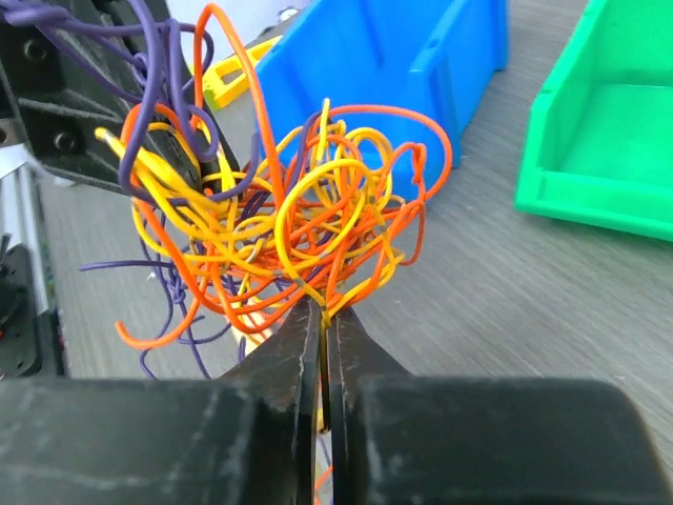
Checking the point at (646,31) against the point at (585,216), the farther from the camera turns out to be the point at (646,31).
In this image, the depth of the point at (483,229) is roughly 33.8 cm.
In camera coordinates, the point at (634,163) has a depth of 32.5 cm.
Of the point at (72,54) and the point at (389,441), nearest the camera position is the point at (389,441).
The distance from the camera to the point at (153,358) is 36.7 cm.
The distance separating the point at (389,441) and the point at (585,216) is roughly 29.3 cm.
